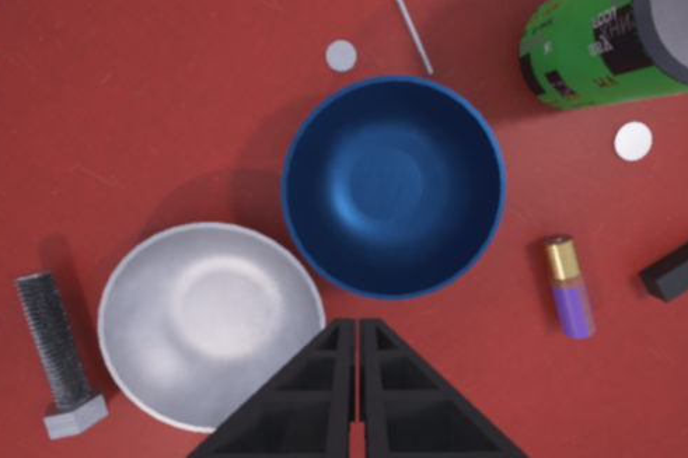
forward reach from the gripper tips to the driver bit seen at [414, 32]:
17 cm.
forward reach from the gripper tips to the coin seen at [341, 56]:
17 cm.
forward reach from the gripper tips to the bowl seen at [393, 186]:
16 cm.
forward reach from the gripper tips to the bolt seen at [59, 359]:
13 cm.
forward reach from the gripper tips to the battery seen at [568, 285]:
15 cm.
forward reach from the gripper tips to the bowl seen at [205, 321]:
16 cm.
